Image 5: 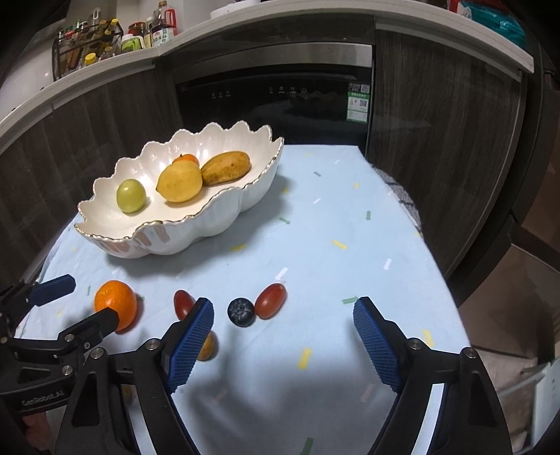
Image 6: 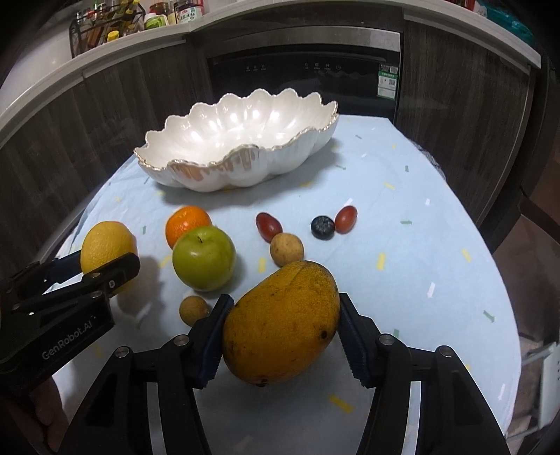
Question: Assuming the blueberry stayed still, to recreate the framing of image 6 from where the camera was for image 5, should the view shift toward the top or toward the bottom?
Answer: toward the bottom

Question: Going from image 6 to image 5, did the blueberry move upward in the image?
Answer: no

